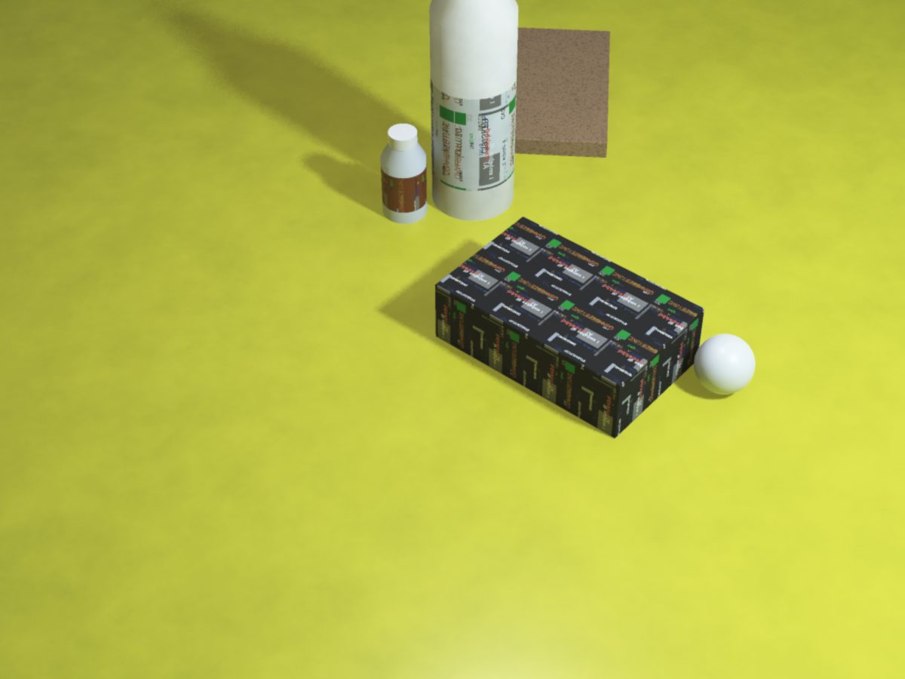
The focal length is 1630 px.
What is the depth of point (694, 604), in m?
1.36
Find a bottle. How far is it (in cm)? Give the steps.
Location: (403, 176)
Endpoints: (401, 123), (405, 223)
Span in the image = sqrt((405 - 401)**2 + (223 - 123)**2) = 100 px
True span ~ 10.8 cm
Depth = focal length * true span / span in the image = 1630 * 10.8 / 100 = 176.0 cm
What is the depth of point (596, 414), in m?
1.50
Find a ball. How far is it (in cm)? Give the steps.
Location: (724, 364)
Endpoints: (694, 364), (754, 364)
Span in the image = 754 - 694 = 60 px
True span ~ 5.5 cm
Depth = focal length * true span / span in the image = 1630 * 5.5 / 60 = 149.4 cm
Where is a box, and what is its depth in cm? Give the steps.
Location: (569, 324)
Endpoints: (463, 262), (673, 381)
Span in the image = sqrt((673 - 463)**2 + (381 - 262)**2) = 241 px
True span ~ 23.1 cm
Depth = focal length * true span / span in the image = 1630 * 23.1 / 241 = 156.2 cm
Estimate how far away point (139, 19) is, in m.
2.03
